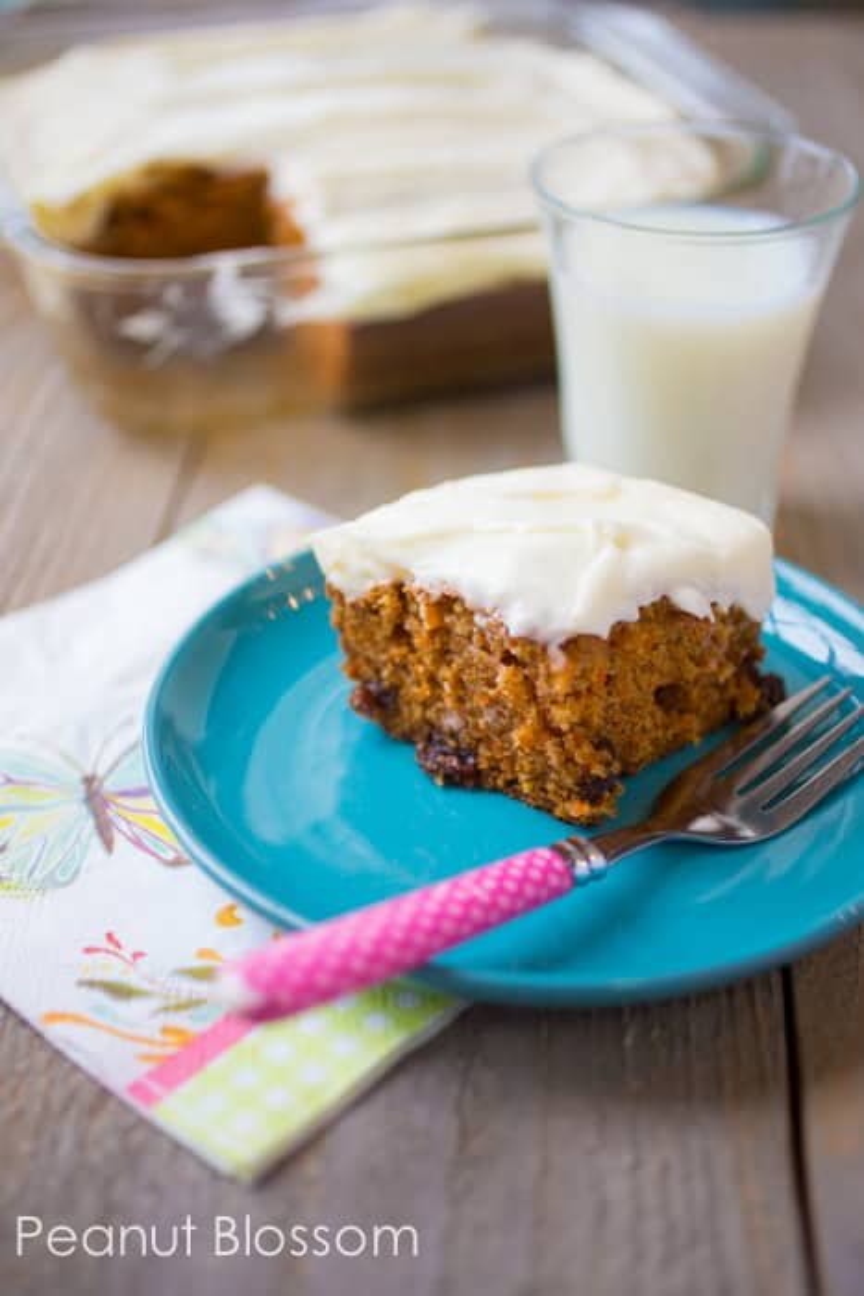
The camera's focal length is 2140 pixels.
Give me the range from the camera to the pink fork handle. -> 378 mm
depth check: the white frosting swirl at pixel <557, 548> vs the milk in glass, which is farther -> The milk in glass
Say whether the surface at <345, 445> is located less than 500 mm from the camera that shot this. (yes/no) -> No
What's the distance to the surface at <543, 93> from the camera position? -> 750 mm
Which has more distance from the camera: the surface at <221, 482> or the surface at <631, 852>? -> The surface at <221, 482>
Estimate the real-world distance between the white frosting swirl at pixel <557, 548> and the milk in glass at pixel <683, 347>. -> 134 mm
